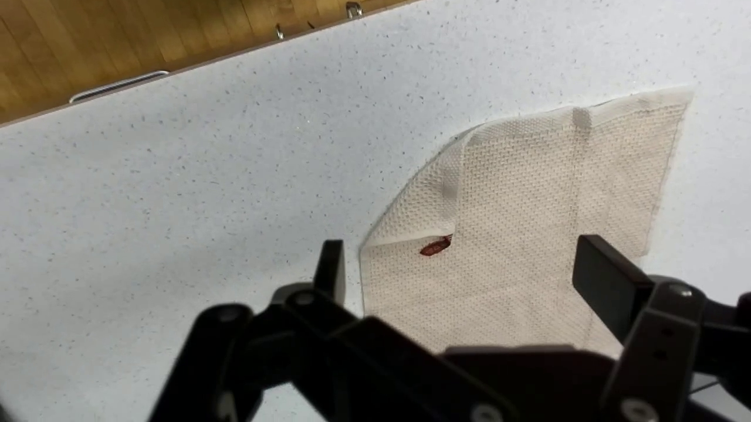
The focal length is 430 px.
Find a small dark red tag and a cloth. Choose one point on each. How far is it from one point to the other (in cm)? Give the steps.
Small dark red tag: pixel (435, 245), depth ≈ 43.3 cm
Cloth: pixel (516, 206), depth ≈ 43.7 cm
Difference across the image ≈ 9.2 cm
Depth difference = 43.7 - 43.3 = 0.4 cm
Total distance = √(difference across the image² + depth difference²) = √(9.2² + 0.4²) = 9.2 cm
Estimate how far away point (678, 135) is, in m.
0.440
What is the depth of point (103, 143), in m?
0.334
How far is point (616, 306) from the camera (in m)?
0.131
